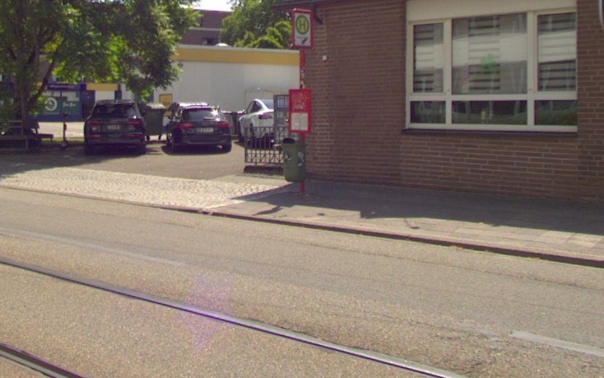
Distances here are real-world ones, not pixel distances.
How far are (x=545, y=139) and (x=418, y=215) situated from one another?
2898 mm

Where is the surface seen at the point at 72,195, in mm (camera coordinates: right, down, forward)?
(-4008, 158, 11572)

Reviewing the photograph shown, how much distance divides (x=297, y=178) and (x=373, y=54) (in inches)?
110

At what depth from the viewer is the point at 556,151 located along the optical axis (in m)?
11.2

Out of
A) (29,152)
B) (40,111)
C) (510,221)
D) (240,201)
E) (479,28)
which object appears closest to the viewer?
(510,221)

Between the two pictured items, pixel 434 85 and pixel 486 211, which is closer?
pixel 486 211

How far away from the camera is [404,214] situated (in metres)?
9.73

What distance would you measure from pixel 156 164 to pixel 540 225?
395 inches

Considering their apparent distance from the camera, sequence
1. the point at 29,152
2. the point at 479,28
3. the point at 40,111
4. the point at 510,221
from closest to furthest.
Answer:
the point at 510,221, the point at 479,28, the point at 29,152, the point at 40,111

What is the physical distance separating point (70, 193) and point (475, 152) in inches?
275

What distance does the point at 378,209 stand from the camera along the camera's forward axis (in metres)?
10.3

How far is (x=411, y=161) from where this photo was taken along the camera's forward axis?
1241 centimetres

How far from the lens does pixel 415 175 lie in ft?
40.5

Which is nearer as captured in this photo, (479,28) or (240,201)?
(240,201)

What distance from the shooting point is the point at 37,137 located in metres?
20.1

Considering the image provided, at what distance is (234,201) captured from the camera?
10929 millimetres

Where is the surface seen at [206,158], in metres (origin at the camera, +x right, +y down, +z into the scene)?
(-2.60, -0.79, 18.44)

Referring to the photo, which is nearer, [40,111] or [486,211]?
[486,211]

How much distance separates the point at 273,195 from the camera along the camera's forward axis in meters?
11.7

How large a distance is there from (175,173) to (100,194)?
2991 mm

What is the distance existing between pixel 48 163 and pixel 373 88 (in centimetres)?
907

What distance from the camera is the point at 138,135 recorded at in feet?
64.1

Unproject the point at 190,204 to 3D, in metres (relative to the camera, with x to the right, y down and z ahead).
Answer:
(-1.77, 0.25, 10.77)
